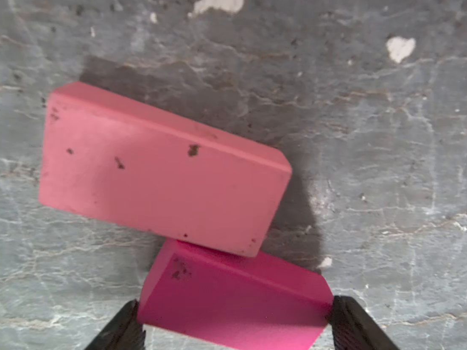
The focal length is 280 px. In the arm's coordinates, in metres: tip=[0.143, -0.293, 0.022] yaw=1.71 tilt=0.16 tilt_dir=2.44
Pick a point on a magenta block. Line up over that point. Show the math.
Magenta block: at (242, 324)
Where the gripper would land: (239, 320)
Gap right in the image: about 0.000 m
Gap up in the image: about 0.003 m
Image right, in the arm's axes = (cos(yaw), sin(yaw)) = (cos(1.71), sin(1.71)) = (-0.139, 0.990)
Image up, in the arm's axes = (-sin(yaw), cos(yaw)) = (-0.990, -0.139)
Move = gap right * image right + gap up * image up = 0.000 * (-0.139, 0.990) + 0.003 * (-0.990, -0.139) = (-0.003, 0.000) m
New position = tip + move = (0.143, -0.293) + (-0.003, 0.000) = (0.140, -0.293) m
Length of the move = sqrt((-0.003)^2 + 0.000^2) = 0.003 m
Lined up already (within 0.02 m)? 0.003 < 0.02, so yes
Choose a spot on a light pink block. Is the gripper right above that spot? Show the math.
Light pink block: at (157, 167)
Where the gripper would land: (239, 320)
Gap right in the image: about -0.021 m
Gap up in the image: about 0.053 m
Image right, in the arm's axes = (cos(yaw), sin(yaw)) = (cos(1.71), sin(1.71)) = (-0.139, 0.990)
Image up, in the arm's axes = (-sin(yaw), cos(yaw)) = (-0.990, -0.139)
Move = gap right * image right + gap up * image up = -0.021 * (-0.139, 0.990) + 0.053 * (-0.990, -0.139) = (-0.050, -0.028) m
New position = tip + move = (0.143, -0.293) + (-0.050, -0.028) = (0.093, -0.321) m
Length of the move = sqrt((-0.050)^2 + (-0.028)^2) = 0.057 m
Lined up (within 0.02 m)? 0.057 >= 0.02, so no
